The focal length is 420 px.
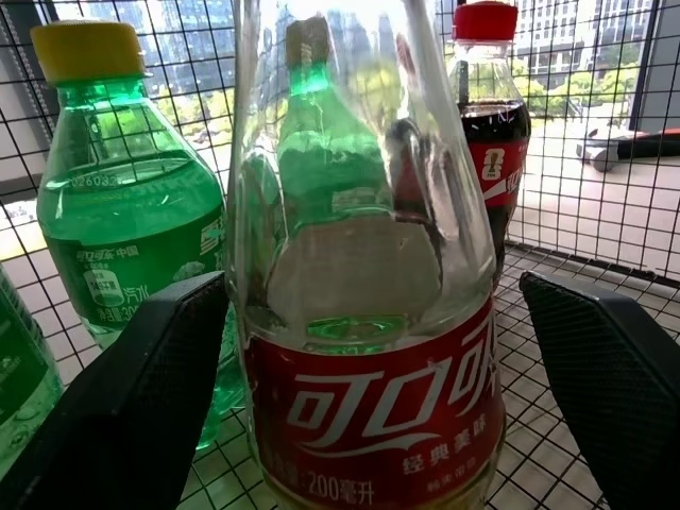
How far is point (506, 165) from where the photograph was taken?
0.665 feet

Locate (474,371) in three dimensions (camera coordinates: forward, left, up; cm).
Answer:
(7.4, -2.3, -2.1)

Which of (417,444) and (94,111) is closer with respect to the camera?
(417,444)

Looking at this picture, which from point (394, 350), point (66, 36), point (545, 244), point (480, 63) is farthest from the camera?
point (545, 244)

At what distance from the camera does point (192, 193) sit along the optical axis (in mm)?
138

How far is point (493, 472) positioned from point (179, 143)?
0.135 metres

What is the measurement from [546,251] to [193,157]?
0.844 feet

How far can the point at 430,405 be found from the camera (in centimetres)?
7.0

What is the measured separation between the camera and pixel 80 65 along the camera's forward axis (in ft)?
0.394

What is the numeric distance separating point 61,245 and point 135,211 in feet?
0.084

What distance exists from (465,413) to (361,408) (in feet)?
0.066

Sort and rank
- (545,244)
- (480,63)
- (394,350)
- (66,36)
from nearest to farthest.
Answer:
(394,350)
(66,36)
(480,63)
(545,244)

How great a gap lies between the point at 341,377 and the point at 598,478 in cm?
4.9

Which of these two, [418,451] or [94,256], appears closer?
[418,451]

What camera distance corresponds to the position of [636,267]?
27.5 centimetres

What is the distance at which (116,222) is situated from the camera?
0.126m

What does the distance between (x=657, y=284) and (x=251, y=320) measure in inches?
10.84

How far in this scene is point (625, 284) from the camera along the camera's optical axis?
25.9cm

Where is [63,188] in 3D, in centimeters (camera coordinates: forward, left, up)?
(12.8, 8.8, 2.1)

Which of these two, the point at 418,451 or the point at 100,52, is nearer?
the point at 418,451

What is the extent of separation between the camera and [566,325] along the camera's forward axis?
80mm

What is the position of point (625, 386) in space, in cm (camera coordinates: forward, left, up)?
(6.4, -4.3, -2.1)

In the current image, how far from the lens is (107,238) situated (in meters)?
0.125
